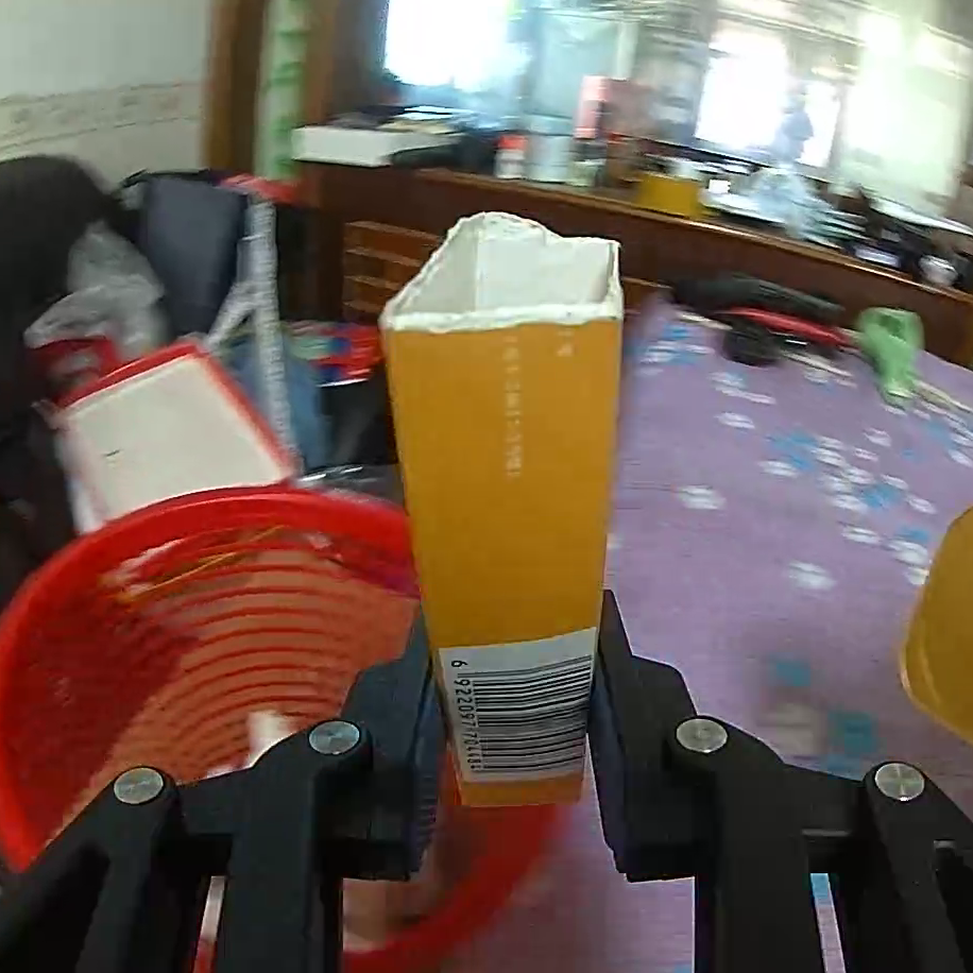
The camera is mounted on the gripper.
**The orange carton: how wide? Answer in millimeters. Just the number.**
22

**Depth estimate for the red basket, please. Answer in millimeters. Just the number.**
267

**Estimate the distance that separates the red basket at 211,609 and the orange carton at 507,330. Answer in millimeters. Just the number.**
263

